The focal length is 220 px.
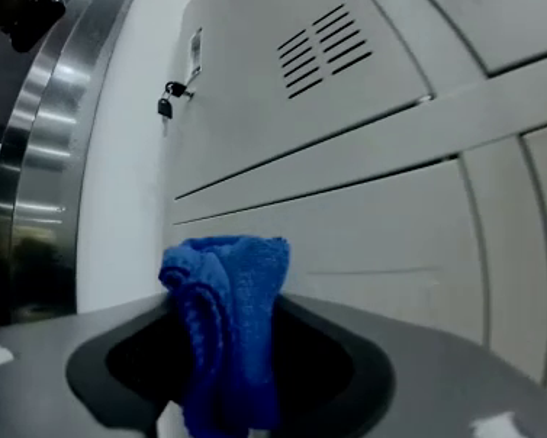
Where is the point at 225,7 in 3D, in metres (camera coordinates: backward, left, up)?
(-0.209, 0.050, 0.280)

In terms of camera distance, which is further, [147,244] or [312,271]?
[147,244]

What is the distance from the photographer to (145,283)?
0.259 m

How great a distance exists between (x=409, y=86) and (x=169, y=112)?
0.790 ft

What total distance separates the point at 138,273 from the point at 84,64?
0.316 meters

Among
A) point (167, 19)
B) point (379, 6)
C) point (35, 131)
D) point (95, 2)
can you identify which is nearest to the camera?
point (379, 6)

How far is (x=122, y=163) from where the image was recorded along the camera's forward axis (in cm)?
25.0

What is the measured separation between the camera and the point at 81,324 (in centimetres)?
5.5

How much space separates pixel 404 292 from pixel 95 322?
0.414 feet

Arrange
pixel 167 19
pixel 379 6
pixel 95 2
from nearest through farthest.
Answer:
pixel 379 6 → pixel 95 2 → pixel 167 19

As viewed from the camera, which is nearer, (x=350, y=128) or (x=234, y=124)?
(x=350, y=128)

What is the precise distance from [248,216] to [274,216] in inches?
0.99

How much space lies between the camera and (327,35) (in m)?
0.125

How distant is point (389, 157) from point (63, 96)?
13.95 inches

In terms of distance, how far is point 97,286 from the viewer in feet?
0.702

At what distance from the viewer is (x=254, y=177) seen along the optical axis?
0.164 meters

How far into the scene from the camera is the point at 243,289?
100mm

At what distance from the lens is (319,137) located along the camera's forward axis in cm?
13.1

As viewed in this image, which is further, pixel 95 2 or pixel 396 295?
pixel 95 2

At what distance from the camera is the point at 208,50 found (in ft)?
0.748

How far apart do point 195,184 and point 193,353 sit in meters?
0.168

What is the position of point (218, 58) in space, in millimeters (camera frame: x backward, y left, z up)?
(-211, 58, 188)

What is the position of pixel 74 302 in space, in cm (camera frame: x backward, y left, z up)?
(-18.2, 21.7, -10.5)
